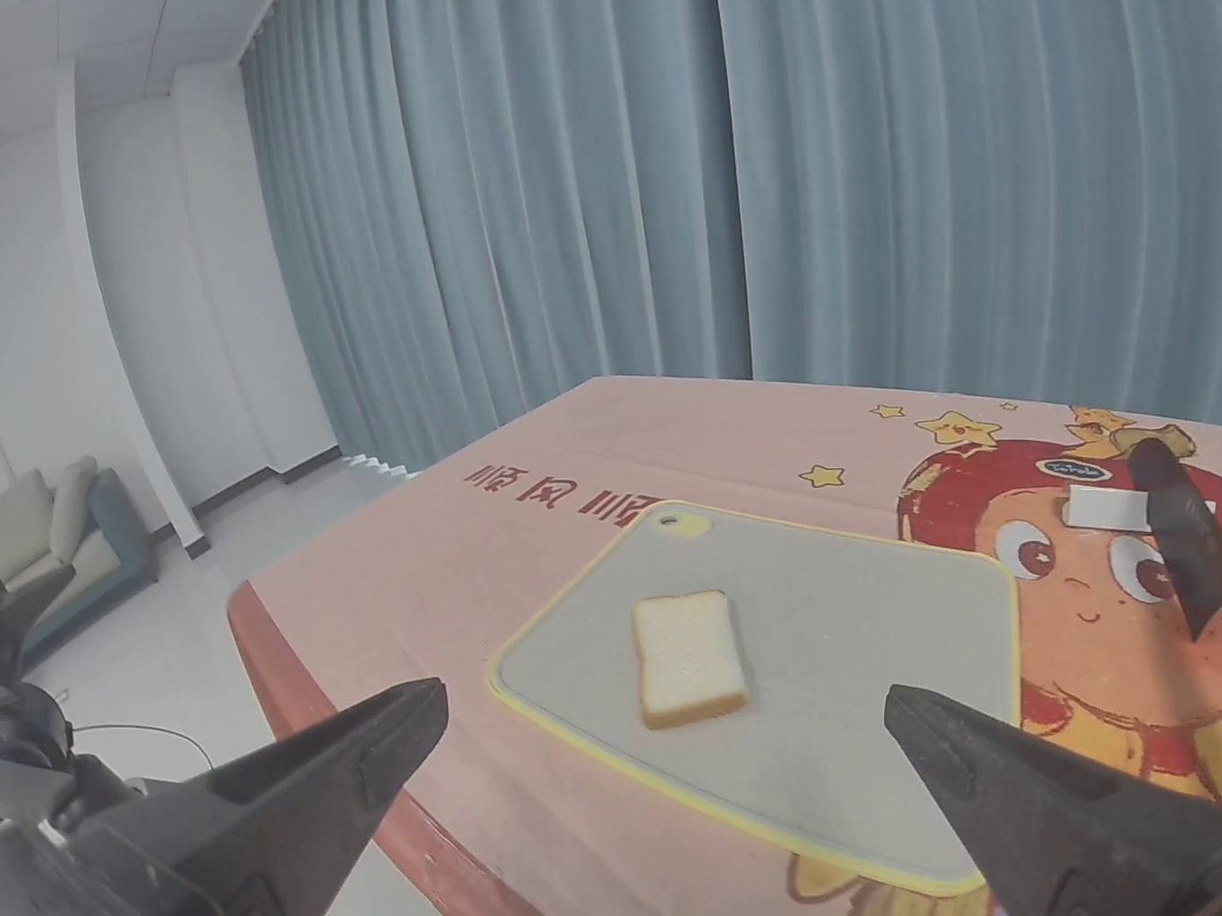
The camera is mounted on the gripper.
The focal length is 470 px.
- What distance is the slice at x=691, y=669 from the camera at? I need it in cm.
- Approximately 21.0 cm.
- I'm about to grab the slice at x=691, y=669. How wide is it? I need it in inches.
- Around 1.9 in across.
